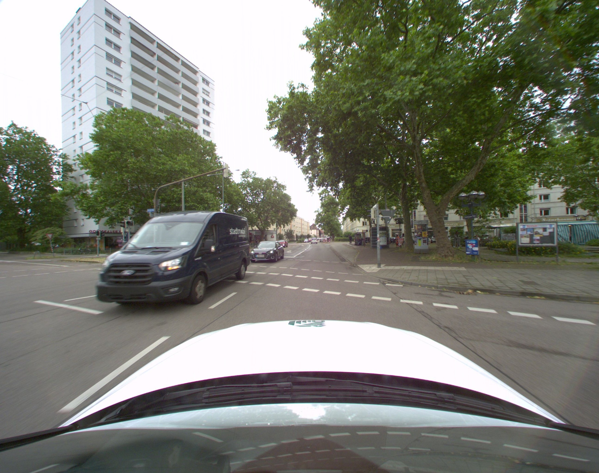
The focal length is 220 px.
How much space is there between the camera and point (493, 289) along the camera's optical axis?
6.52m

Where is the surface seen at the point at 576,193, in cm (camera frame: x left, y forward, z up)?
(-3526, 2893, 532)

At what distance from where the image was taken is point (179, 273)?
4819 mm

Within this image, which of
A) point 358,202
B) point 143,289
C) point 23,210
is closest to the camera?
point 143,289

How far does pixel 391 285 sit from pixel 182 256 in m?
6.48

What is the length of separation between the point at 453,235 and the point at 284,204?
35.4 meters

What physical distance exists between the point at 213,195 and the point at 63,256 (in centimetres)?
2187

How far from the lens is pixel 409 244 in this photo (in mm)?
22297

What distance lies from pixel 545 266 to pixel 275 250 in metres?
13.7

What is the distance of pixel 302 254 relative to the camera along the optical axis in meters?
24.0

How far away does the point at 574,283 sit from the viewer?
6841 mm

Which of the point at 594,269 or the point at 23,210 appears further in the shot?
the point at 23,210

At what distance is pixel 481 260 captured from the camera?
12.8 meters

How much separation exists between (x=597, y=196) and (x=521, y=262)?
32784 millimetres

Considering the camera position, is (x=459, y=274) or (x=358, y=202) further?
(x=358, y=202)

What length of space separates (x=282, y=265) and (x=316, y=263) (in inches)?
96.8

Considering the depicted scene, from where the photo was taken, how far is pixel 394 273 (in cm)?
1006

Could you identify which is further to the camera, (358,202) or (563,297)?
(358,202)

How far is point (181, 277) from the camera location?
4852mm

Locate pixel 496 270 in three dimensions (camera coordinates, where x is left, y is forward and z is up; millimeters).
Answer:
(-7937, 9252, -1444)

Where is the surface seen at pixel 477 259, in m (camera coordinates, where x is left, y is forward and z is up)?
(-9.99, 12.91, -1.35)

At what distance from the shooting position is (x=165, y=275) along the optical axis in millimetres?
4685

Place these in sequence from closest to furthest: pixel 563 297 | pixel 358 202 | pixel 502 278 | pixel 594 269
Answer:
pixel 563 297
pixel 502 278
pixel 594 269
pixel 358 202
